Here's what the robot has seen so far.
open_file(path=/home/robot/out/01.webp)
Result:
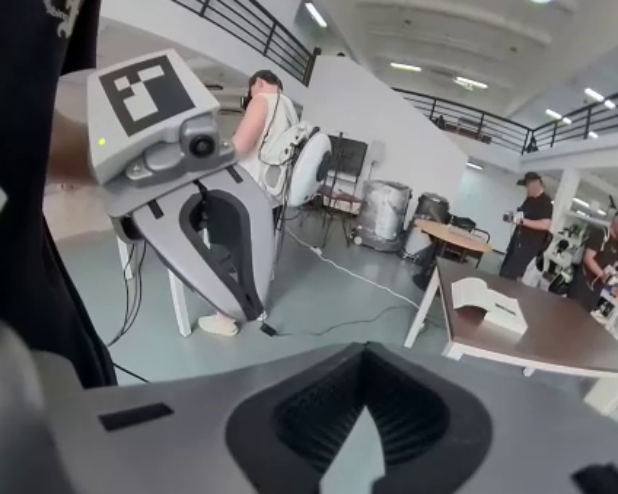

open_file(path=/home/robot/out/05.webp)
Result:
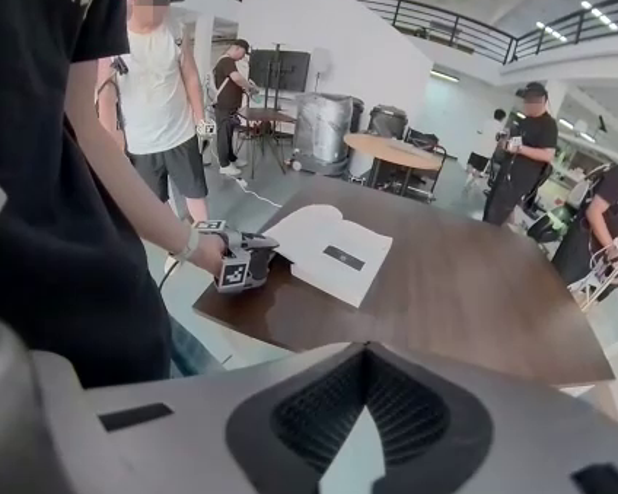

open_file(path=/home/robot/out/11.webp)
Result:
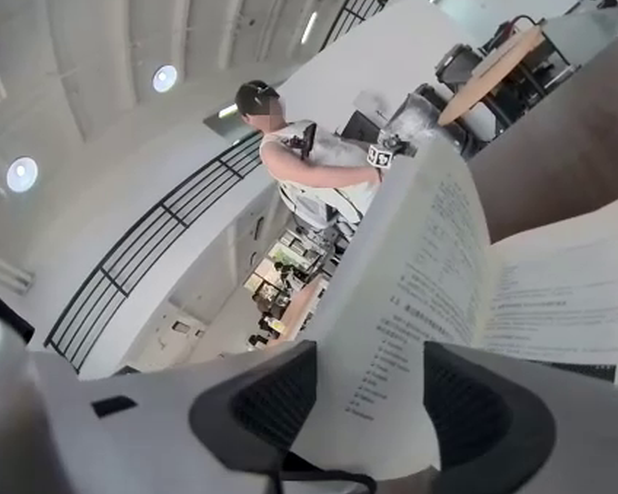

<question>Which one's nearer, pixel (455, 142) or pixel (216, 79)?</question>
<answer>pixel (455, 142)</answer>
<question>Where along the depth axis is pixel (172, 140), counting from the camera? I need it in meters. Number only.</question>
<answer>4.53</answer>
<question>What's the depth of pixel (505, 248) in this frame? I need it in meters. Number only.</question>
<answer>0.18</answer>
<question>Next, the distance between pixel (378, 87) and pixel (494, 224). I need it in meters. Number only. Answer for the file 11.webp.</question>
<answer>3.97</answer>
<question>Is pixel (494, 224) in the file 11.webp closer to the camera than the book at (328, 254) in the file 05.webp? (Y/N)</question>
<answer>Y</answer>
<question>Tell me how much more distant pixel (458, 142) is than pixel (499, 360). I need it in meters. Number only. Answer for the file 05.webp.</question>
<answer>4.45</answer>
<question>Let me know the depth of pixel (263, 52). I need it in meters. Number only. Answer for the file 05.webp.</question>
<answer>3.30</answer>
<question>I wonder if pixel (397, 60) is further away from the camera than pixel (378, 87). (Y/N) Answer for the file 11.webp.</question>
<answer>N</answer>
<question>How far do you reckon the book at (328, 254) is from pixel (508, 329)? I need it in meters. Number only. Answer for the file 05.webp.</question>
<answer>0.53</answer>
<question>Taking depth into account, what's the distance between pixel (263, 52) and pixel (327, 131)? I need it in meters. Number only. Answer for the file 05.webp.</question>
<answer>2.46</answer>
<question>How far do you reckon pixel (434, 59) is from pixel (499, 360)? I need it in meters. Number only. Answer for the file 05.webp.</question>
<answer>5.75</answer>
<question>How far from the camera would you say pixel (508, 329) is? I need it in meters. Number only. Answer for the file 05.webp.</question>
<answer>0.41</answer>
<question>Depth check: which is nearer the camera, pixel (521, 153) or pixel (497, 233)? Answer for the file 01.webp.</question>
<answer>pixel (521, 153)</answer>
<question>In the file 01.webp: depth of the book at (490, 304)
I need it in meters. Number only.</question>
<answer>0.71</answer>
